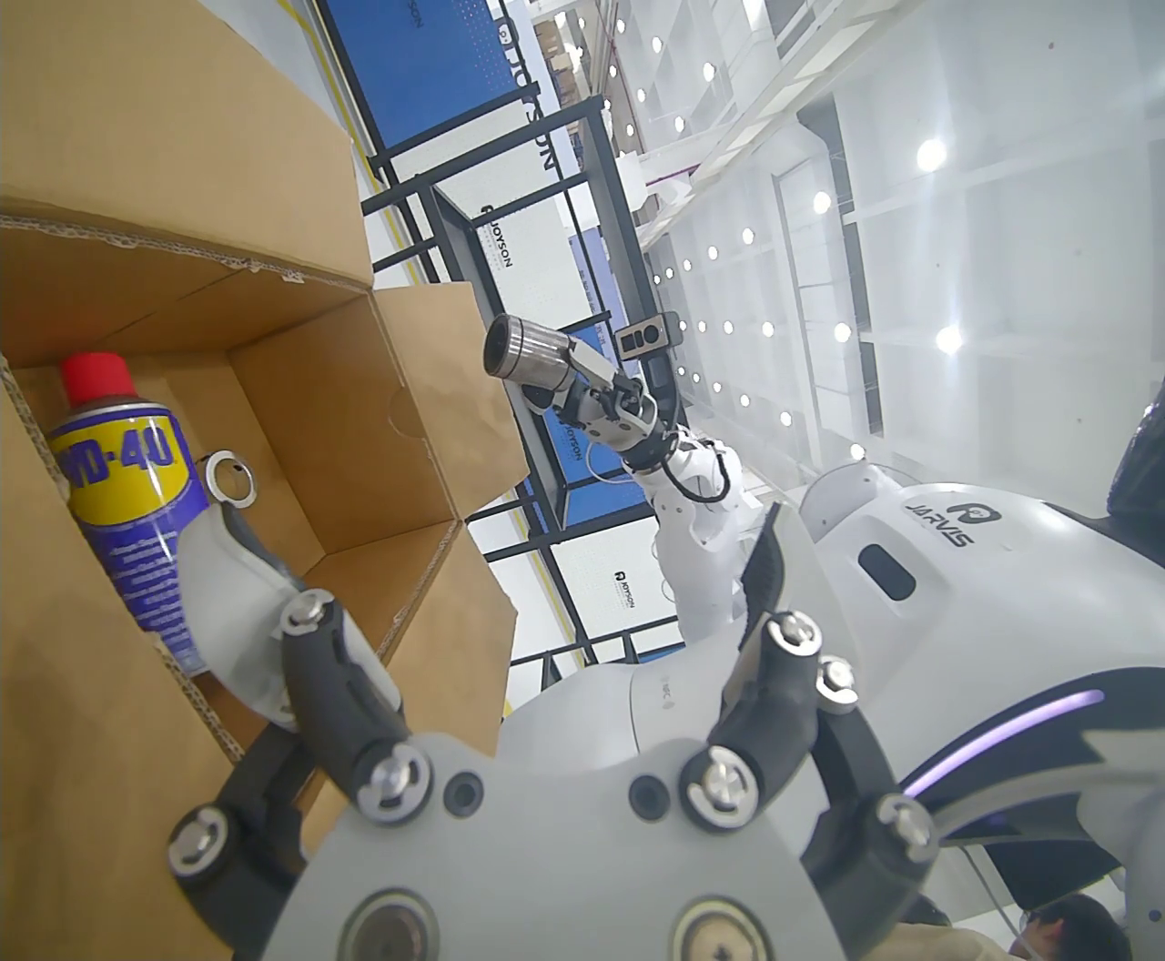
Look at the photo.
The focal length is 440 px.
Of the cylinder at <523, 351> and the spray can at <123, 455>, how many sit further left in the photo than the spray can at <123, 455>: none or one?
A. none
B. one
=> A
Which way should the wrist camera pan, left or right, to bring the spray can at <123, 455> to the middle of the image?
A. right
B. left
=> B
Adding atmospheric haze in post, where far objects fade toward gray, which of the cylinder at <523, 351> or the spray can at <123, 455> would keep more of its original color?
A. the cylinder
B. the spray can
=> B
